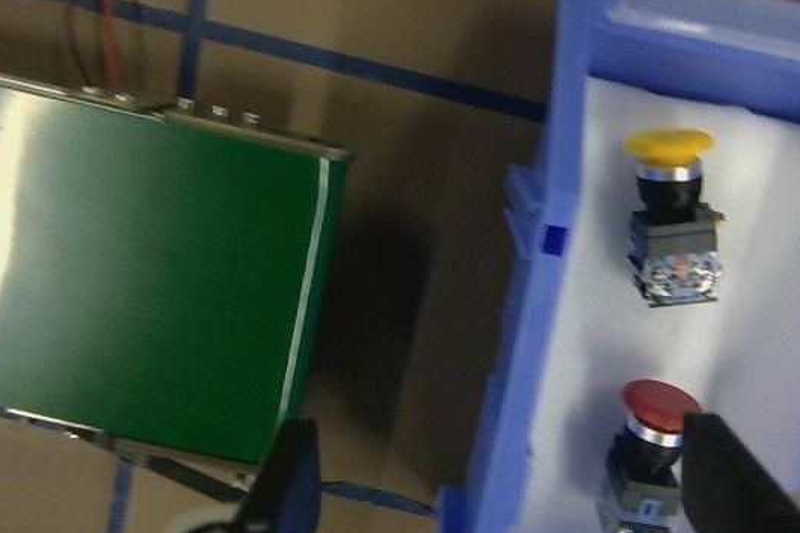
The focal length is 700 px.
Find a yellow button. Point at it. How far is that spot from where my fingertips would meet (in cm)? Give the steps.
Where the fingertips would meet: pixel (498, 445), depth ≈ 16.0 cm
Yellow button: pixel (661, 148), depth ≈ 32.9 cm
Ahead = object depth - fingertip depth = 32.9 - 16.0 = 16.9 cm
Right of the fingertips ≈ 8.8 cm
Down from the fingertips ≈ -7.6 cm
Straight-line distance = sqrt(ahead^2 + right^2 + down^2) = sqrt(16.9^2 + 8.8^2 + (-7.6)^2) = 20.5 cm
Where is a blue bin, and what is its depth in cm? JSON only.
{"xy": [658, 32], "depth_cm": 30.8}
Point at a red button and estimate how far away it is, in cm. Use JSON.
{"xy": [658, 405], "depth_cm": 33.9}
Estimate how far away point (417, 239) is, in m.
0.374
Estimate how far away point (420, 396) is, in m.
0.389
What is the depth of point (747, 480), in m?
0.120
